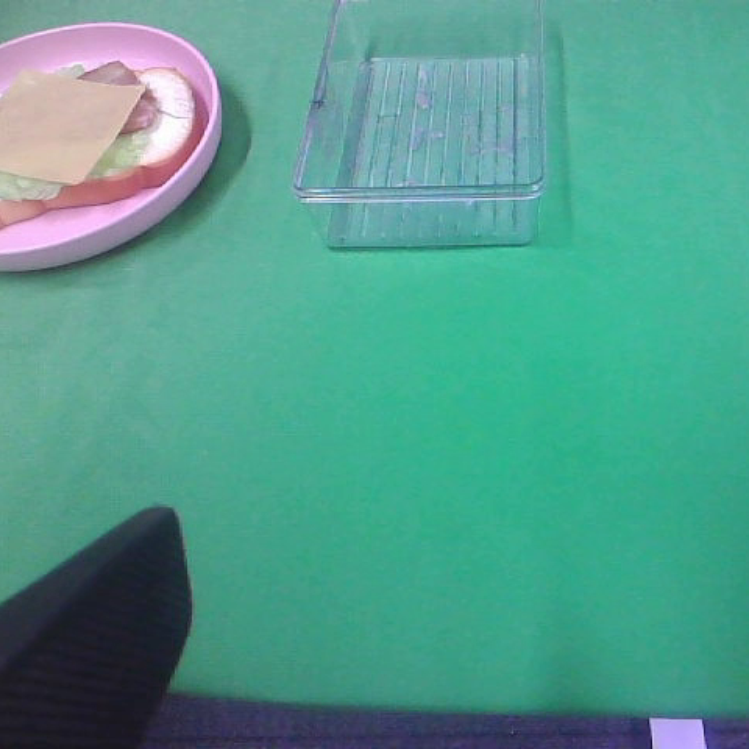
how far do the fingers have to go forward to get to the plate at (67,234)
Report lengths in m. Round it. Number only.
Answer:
0.35
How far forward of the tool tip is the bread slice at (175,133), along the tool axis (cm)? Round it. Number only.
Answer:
39
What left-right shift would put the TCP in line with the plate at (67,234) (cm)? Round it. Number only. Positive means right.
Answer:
-23
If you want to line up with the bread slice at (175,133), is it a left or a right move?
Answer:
left
